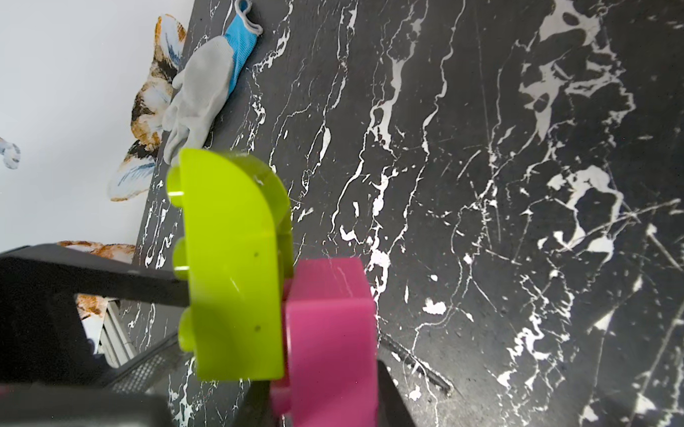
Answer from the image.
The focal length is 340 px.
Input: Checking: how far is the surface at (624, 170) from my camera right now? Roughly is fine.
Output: Approximately 6 inches.
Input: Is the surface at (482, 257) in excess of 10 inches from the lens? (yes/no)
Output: no
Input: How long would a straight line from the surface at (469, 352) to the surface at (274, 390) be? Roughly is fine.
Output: Best guess: 6 inches.
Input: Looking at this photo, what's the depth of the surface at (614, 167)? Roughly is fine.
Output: Roughly 7 inches.
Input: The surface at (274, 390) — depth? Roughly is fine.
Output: Close to 3 inches.
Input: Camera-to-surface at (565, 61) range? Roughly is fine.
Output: It's about 7 inches away.
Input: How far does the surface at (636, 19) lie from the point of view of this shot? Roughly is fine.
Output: I'd say 6 inches.
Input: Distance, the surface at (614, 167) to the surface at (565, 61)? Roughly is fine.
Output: ~2 inches
